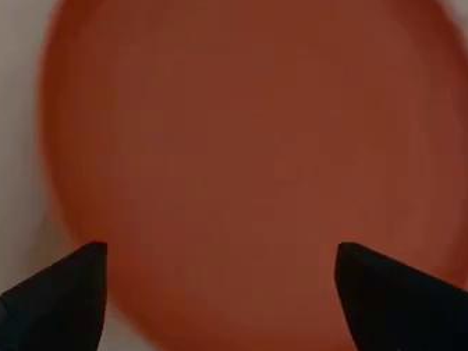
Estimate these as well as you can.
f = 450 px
The gripper should point straight at the plate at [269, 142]. How far must it move in each in-plane direction (millimeters)?
=> The offset is 23 millimetres to the right and 8 millimetres up.
Tool tip moves 200 millimetres along its heading. Still short of the plate afterwards?
=> no
